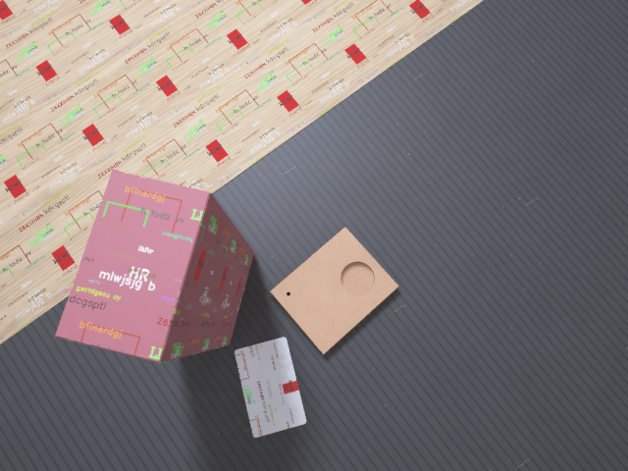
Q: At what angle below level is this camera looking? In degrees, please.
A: 79
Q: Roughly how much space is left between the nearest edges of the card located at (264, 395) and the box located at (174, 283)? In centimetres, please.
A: 0.8
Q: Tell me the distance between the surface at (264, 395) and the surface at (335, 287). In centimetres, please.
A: 12.7
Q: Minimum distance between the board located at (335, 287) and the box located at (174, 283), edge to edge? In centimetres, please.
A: 2.7
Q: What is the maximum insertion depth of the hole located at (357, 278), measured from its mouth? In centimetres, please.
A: 0.6
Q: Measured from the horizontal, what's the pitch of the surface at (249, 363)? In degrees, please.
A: 0
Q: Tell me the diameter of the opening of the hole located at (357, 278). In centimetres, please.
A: 3.5
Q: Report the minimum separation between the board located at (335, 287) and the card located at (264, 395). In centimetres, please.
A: 1.8
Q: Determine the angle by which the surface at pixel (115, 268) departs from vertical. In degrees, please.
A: 90
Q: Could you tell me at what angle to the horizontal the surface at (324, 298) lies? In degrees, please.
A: 0
